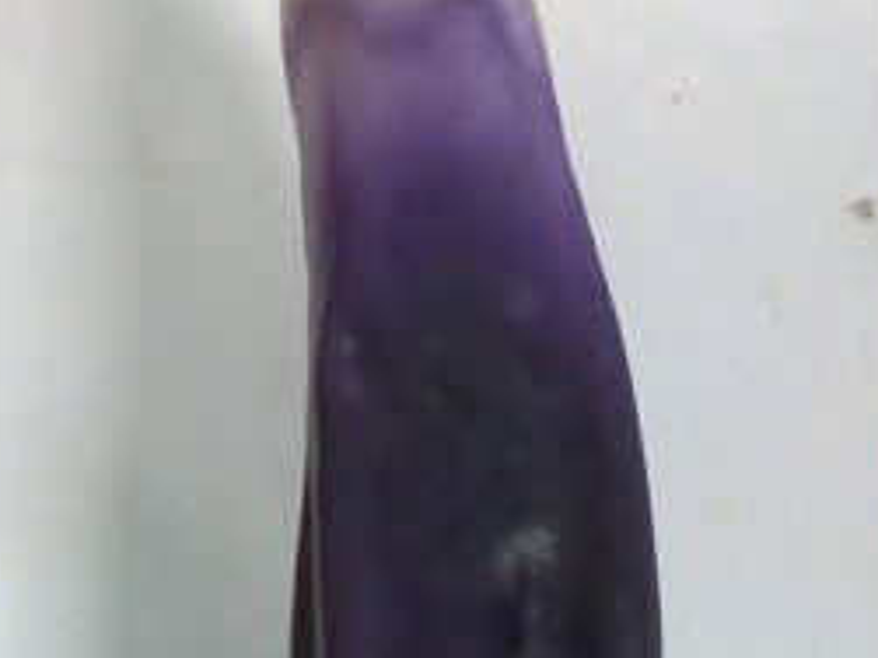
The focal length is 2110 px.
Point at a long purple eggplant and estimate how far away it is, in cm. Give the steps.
Pixel: (484, 600)
Endpoints: (309, 511), (644, 489)
Apparent span = sqrt((644 - 309)^2 + (511 - 489)^2) = 336 px
Actual span ≈ 2.8 cm
Depth = focal length * actual span / apparent span = 2110 * 2.8 / 336 = 17.6 cm
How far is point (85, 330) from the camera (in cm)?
25.5
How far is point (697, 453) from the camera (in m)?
0.262
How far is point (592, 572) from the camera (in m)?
0.173
